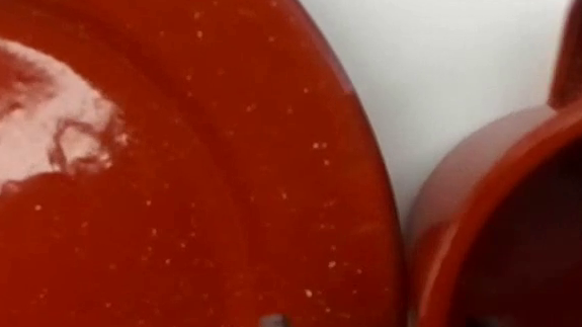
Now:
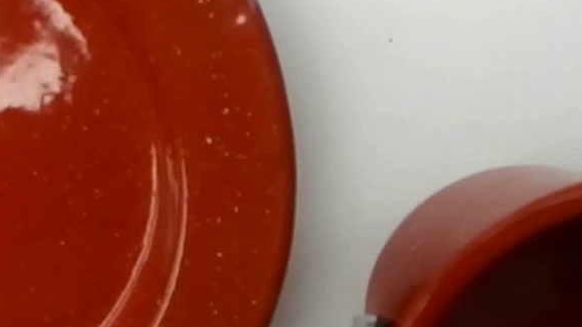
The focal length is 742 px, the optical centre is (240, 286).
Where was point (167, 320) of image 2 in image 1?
out of view
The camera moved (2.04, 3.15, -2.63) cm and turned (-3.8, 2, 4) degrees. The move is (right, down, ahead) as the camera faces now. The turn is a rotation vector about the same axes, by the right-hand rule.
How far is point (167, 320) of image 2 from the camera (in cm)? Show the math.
In image 1: out of view, so can't triangulate
Depth by eye ≈ 24.1 cm
